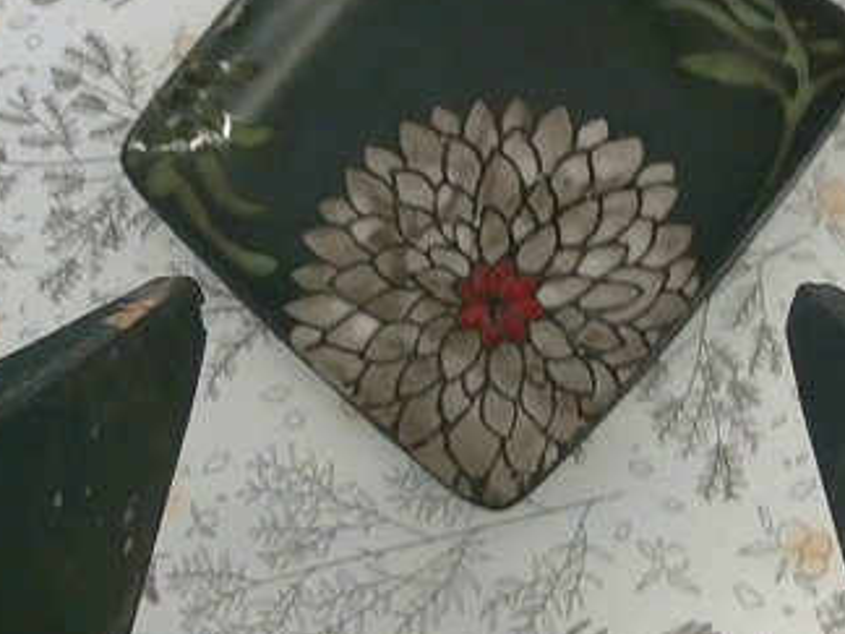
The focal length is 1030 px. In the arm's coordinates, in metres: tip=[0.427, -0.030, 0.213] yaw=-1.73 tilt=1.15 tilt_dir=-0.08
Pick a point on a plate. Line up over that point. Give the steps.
Plate: at (481, 134)
Spot straight below the gripper: (604, 384)
Offset right in the image ≈ -0.042 m
Offset up in the image ≈ 0.085 m
Image right, in the arm's axes = (cos(yaw), sin(yaw)) = (cos(-1.73), sin(-1.73)) = (-0.159, -0.987)
Image up, in the arm's axes = (-sin(yaw), cos(yaw)) = (0.987, -0.159)
Move = offset right * image right + offset up * image up = -0.042 * (-0.159, -0.987) + 0.085 * (0.987, -0.159) = (0.091, 0.028) m
Goal = tip + move = (0.427, -0.030) + (0.091, 0.028) = (0.518, -0.002) m
Length of the move = sqrt(0.091^2 + 0.028^2) = 0.095 m
Lined up already (within 0.02 m)? 0.095 >= 0.02, so no
